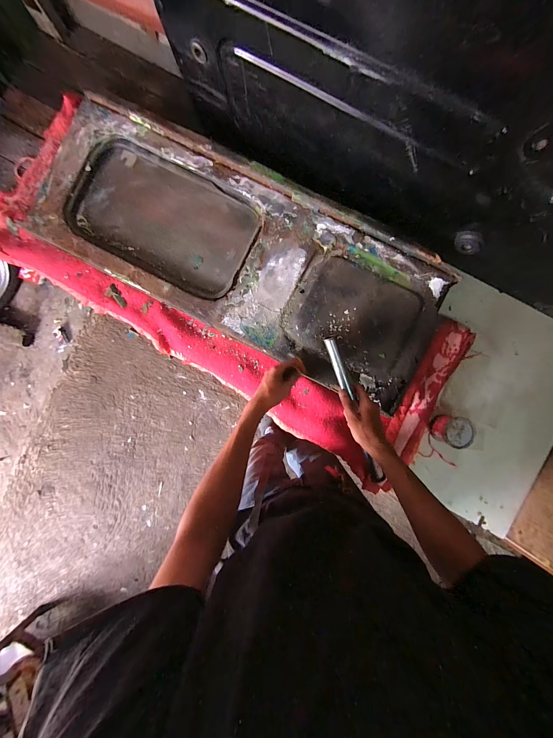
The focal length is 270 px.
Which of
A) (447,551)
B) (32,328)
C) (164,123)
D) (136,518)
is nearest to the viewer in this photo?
(447,551)

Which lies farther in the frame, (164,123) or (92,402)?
(92,402)

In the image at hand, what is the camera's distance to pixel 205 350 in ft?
2.333

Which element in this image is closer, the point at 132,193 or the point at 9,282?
the point at 132,193

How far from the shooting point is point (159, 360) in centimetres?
139.1

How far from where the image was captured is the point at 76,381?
138.3 centimetres

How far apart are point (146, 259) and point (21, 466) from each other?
142.5 cm

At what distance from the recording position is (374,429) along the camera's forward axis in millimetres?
519

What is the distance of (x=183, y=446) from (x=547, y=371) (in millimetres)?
1400

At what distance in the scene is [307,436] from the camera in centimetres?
69.6

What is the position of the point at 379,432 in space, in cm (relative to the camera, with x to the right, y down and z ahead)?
(19.7, 12.2, 52.3)

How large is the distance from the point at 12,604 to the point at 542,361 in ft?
7.840

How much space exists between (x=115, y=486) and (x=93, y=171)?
4.385 feet

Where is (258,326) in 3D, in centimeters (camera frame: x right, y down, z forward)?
(-4.2, -10.0, 64.4)

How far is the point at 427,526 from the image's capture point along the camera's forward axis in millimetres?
432

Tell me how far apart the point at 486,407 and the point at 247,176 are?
81.4 cm

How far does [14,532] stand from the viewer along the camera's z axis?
1.374m

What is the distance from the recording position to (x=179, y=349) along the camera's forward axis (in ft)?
2.361

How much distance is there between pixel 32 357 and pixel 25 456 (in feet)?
1.748

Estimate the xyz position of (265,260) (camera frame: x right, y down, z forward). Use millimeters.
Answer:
(-26, -256, 645)

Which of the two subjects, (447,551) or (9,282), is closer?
(447,551)

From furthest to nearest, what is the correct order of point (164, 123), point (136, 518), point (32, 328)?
point (32, 328) → point (136, 518) → point (164, 123)

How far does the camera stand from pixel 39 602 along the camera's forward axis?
1342 mm
